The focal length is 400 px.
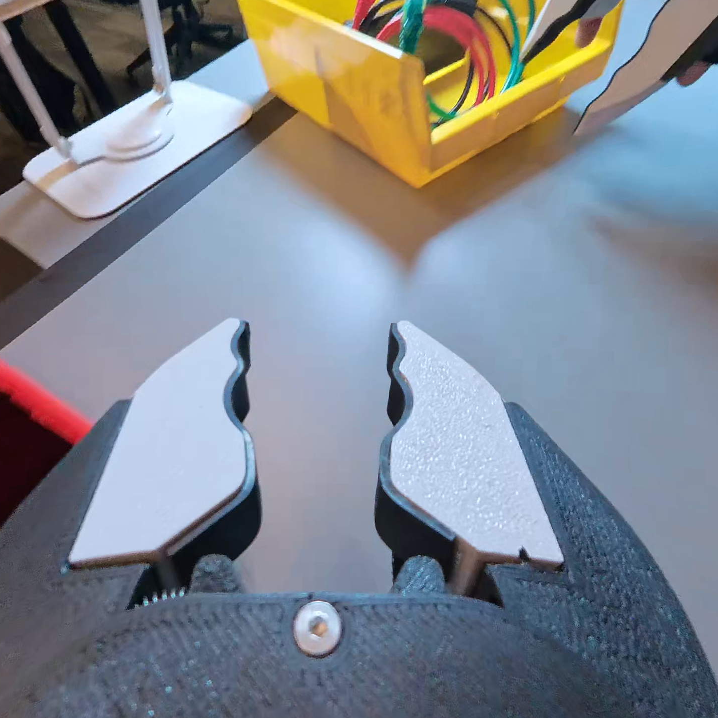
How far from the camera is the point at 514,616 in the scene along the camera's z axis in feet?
0.19

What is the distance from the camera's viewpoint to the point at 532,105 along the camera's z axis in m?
0.35

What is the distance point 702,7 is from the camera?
0.780 feet

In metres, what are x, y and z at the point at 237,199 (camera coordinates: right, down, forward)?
(-0.115, -0.148, 0.361)

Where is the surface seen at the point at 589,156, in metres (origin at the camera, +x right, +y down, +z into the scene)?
(0.193, -0.174, 0.362)

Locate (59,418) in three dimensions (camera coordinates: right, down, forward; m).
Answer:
(-0.116, 0.023, 0.144)

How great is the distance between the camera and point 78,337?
0.28 m

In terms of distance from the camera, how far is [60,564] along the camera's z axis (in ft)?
0.18

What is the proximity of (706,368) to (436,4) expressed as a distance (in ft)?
1.16

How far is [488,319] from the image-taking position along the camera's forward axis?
0.28 meters

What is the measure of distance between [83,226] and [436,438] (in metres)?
0.41

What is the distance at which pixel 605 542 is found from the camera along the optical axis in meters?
0.07

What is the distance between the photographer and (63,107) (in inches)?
63.79

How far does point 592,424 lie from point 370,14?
0.38 meters

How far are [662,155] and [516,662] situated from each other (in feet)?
1.43

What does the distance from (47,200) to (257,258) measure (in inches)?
10.03

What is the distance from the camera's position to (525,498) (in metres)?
0.07

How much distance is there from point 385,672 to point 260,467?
19.5 centimetres
